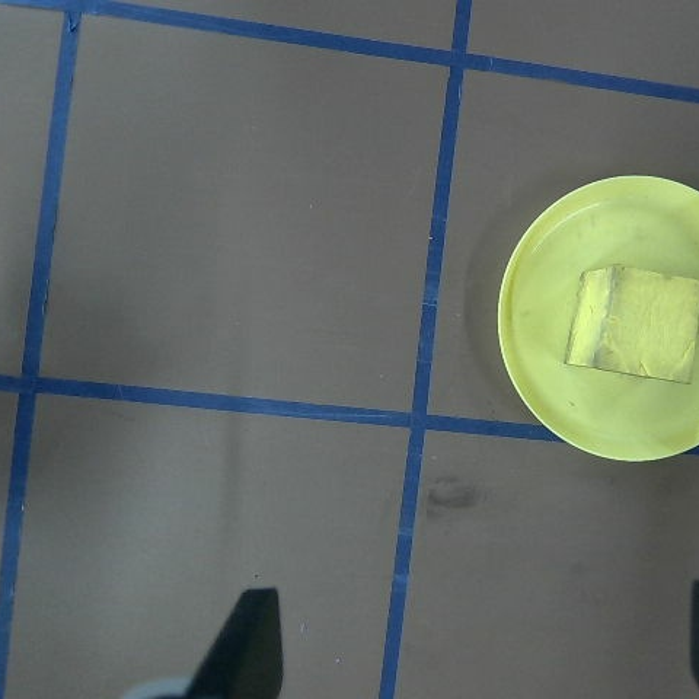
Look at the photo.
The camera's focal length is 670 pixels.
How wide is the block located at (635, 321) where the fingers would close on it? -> 7.4cm
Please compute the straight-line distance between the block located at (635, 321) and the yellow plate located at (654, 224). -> 9.5cm
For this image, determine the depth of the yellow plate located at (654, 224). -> 45.1cm
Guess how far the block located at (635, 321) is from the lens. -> 39.1cm
